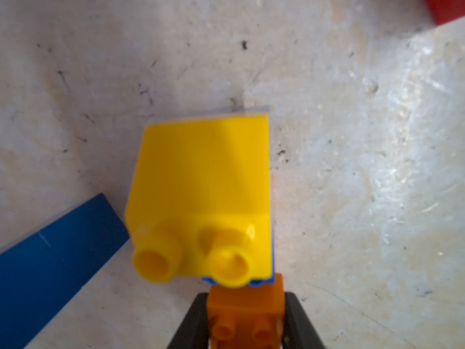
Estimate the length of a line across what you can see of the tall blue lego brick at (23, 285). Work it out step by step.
Actual size ~ 3.1 cm
Edges: (3, 252), (47, 323)
Size in the image = sqrt((47 - 3)**2 + (323 - 252)**2) = 84 px
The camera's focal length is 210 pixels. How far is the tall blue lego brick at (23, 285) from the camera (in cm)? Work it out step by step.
Distance = focal length * actual size / size in the image = 210 * 3.1 / 84 = 7.8 cm
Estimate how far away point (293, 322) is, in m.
0.076
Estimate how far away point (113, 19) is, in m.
0.089
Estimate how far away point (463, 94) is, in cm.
8.5
